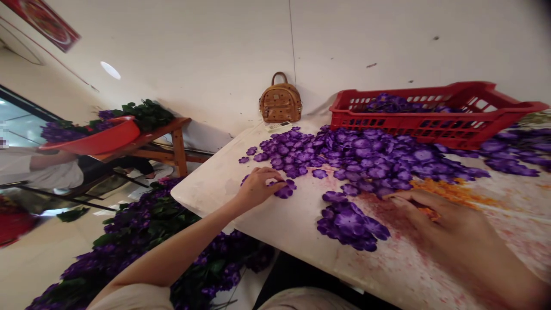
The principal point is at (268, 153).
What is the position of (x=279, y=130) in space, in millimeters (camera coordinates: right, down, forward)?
(48, -139, 604)

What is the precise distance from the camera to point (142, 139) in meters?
0.973

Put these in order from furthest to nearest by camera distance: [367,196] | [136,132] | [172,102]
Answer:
[172,102] > [136,132] > [367,196]

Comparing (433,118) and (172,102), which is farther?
(172,102)

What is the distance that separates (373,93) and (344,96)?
0.333 feet

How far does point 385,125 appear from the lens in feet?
1.239

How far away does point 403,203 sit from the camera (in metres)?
0.197

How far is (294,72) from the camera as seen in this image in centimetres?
56.3

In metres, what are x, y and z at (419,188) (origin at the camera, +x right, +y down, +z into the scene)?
(0.324, 0.100, 0.289)

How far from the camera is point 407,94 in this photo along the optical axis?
46.8 cm

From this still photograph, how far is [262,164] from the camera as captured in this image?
0.450 m

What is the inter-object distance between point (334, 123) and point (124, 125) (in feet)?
4.274

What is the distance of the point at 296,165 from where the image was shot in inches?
15.93

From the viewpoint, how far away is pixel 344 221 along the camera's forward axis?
242 mm

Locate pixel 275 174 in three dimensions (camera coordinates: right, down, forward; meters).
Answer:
(0.017, 0.070, 0.335)

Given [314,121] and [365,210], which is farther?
[314,121]

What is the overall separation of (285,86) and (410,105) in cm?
44.6

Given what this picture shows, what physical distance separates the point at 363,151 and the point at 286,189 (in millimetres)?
252

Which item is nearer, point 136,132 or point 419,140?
point 419,140

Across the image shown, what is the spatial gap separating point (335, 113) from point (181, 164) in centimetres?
142.3

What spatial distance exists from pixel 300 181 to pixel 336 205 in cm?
11.1

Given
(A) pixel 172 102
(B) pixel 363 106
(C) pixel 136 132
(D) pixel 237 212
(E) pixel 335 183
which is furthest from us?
(A) pixel 172 102

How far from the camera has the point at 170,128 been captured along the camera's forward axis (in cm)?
112.5
